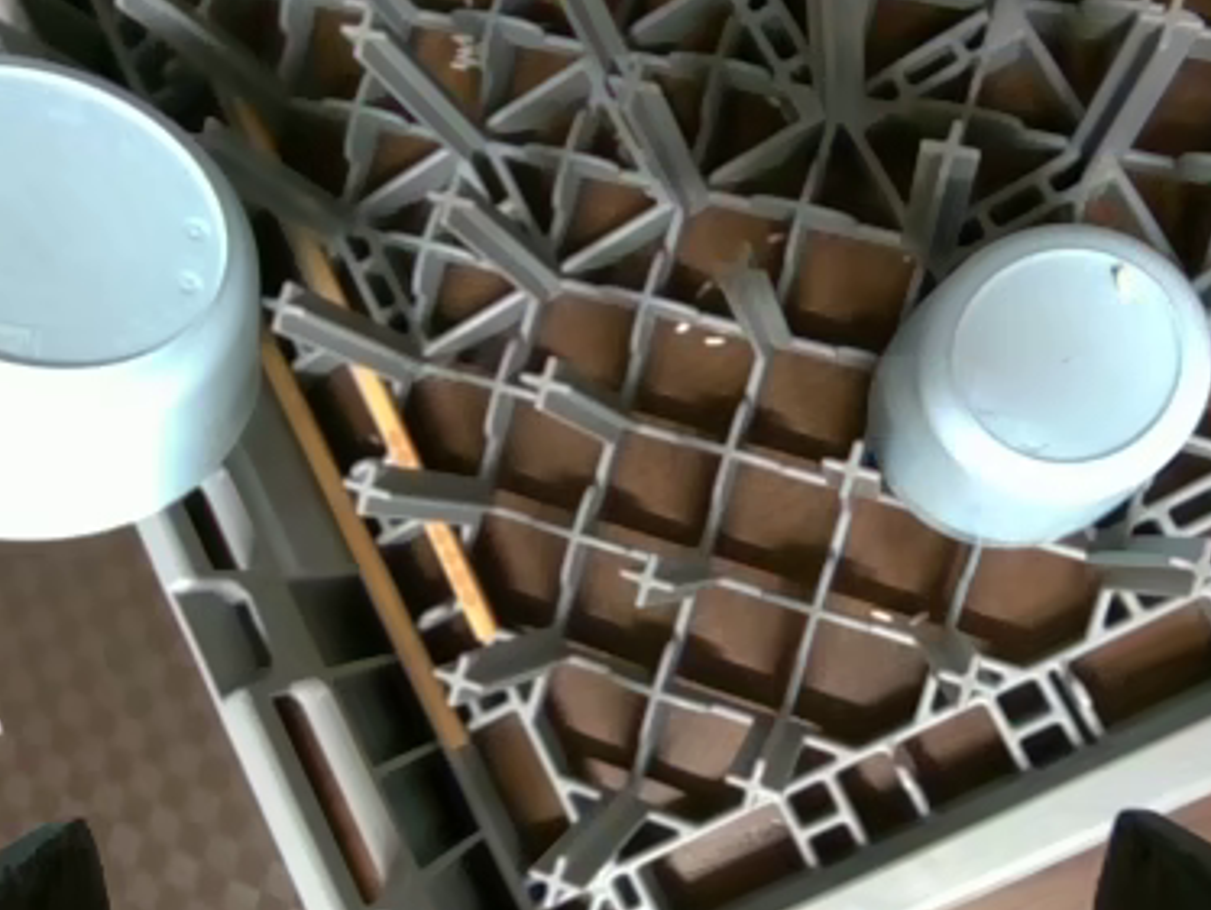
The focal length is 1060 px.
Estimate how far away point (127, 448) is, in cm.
24.3
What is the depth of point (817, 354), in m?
0.32
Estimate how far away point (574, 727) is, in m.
0.34
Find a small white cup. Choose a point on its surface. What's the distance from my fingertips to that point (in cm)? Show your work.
Where the fingertips would meet: pixel (605, 906), depth ≈ 9.5 cm
Small white cup: pixel (1047, 367), depth ≈ 21.0 cm
Forward = object depth − fingertip depth = 21.0 − 9.5 = 11.5 cm
Right of the fingertips ≈ 8.8 cm
Down from the fingertips ≈ -6.5 cm
Straight-line distance = √(forward² + right² + down²) = √(11.5² + 8.8² + (-6.5)²) = 15.9 cm
